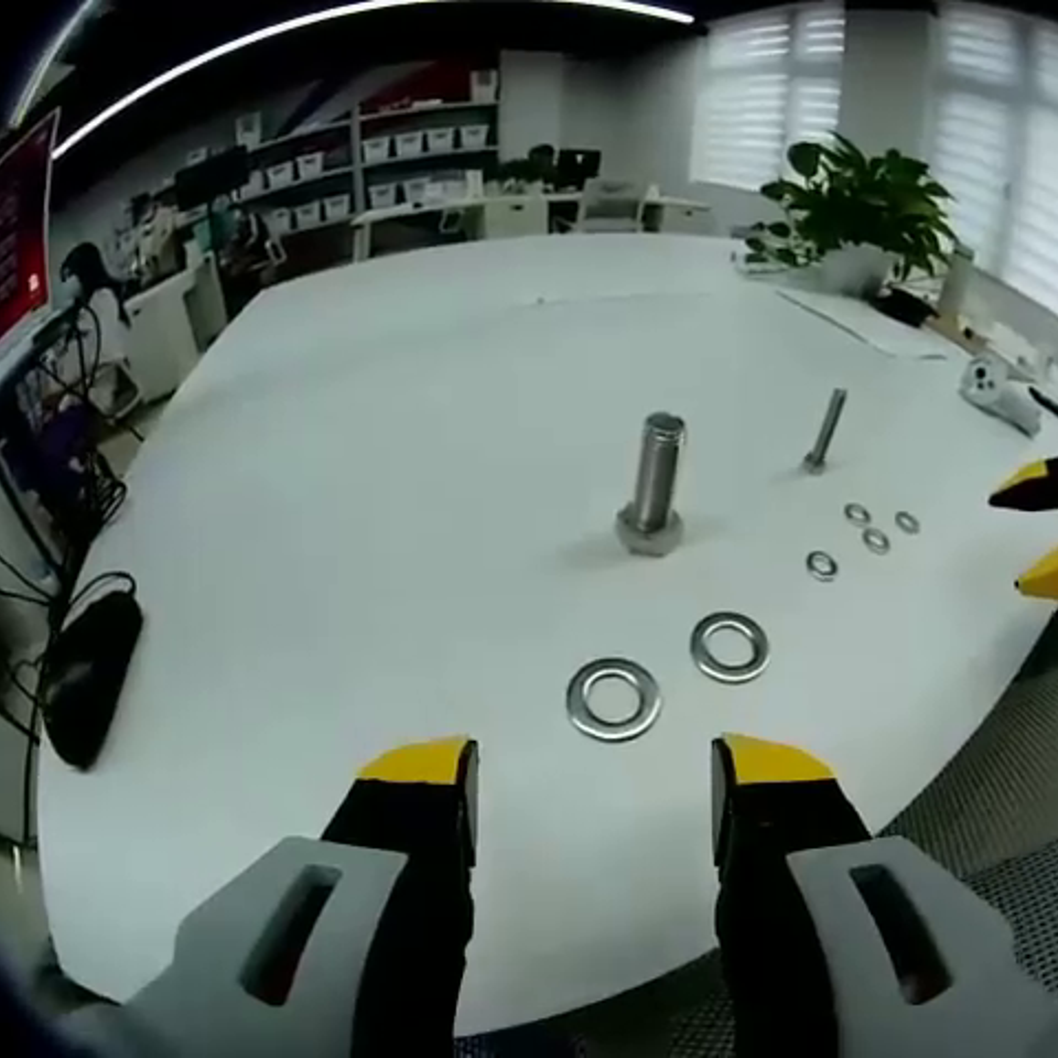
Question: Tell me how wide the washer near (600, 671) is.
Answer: 37 millimetres

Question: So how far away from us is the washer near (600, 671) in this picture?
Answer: 187 millimetres

